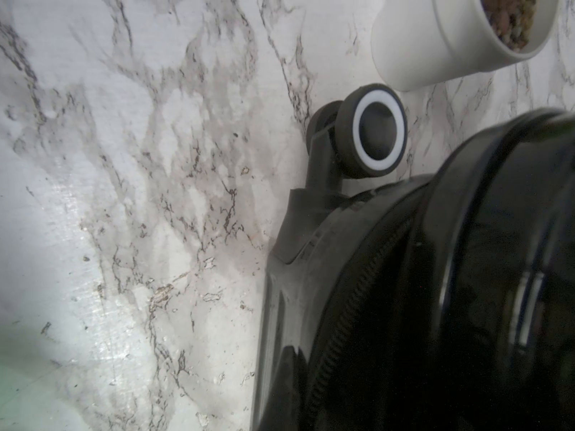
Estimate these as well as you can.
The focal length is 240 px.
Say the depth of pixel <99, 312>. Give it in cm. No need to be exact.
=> I'd say 15 centimeters.
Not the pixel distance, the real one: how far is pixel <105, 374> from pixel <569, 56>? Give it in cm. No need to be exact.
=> Just about 58 centimeters.
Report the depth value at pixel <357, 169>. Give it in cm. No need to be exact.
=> 14 centimeters from the camera.
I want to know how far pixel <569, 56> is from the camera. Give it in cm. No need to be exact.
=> It's about 30 centimeters away.
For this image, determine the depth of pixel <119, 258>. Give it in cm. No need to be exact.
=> The camera is 15 centimeters from pixel <119, 258>.
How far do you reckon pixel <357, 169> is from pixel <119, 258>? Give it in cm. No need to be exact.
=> It's about 15 centimeters.
